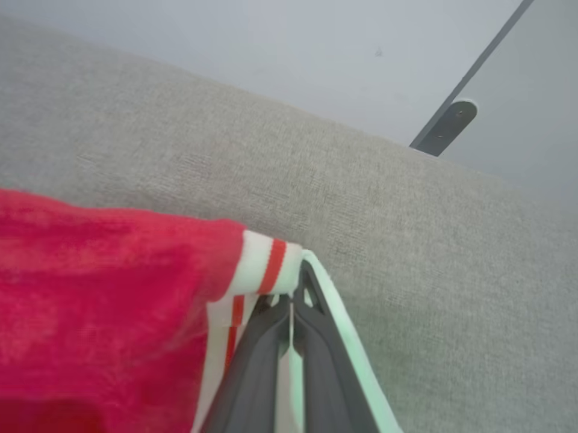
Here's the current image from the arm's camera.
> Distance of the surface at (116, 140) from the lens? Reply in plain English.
Relative to the camera, the surface at (116, 140) sits at a depth of 17.8 centimetres.
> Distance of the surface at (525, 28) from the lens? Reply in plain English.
Relative to the camera, the surface at (525, 28) sits at a depth of 32.6 centimetres.
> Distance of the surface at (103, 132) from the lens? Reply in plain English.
Relative to the camera, the surface at (103, 132) sits at a depth of 18.0 centimetres.
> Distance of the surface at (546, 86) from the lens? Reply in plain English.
Relative to the camera, the surface at (546, 86) sits at a depth of 37.4 centimetres.
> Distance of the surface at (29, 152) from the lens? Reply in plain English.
Relative to the camera, the surface at (29, 152) sits at a depth of 16.3 centimetres.
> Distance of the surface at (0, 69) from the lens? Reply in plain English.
Relative to the camera, the surface at (0, 69) sits at a depth of 19.0 centimetres.
